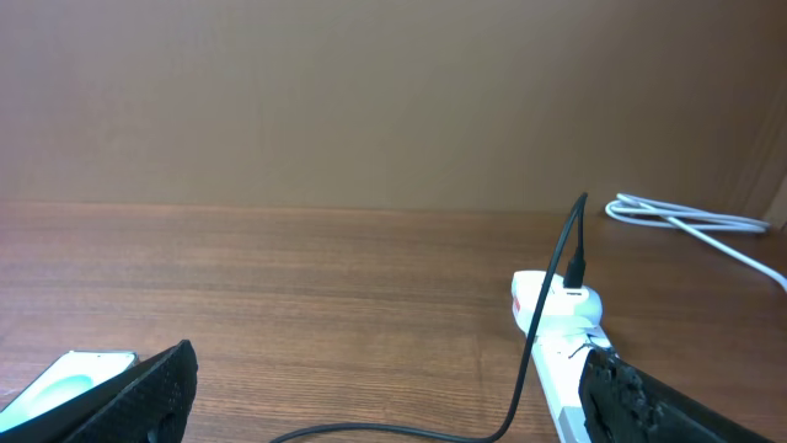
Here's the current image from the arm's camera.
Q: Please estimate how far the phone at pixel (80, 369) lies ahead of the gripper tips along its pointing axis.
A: 171 mm.
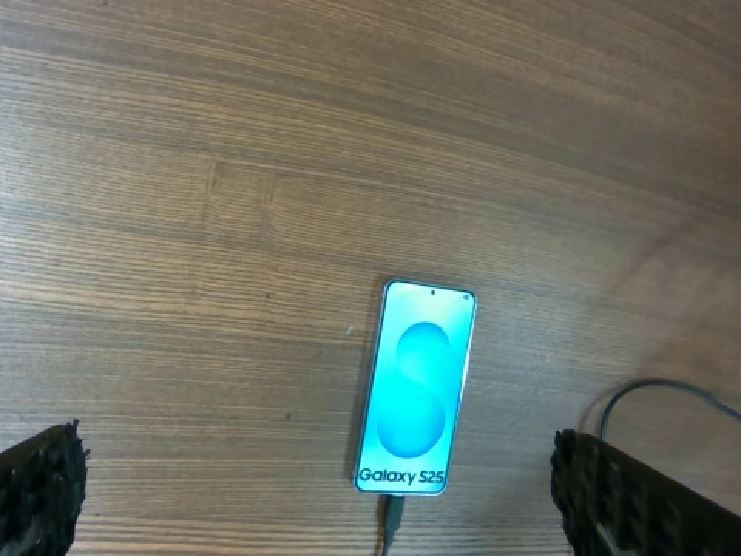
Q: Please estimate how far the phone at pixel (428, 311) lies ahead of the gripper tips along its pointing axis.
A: 228 mm.
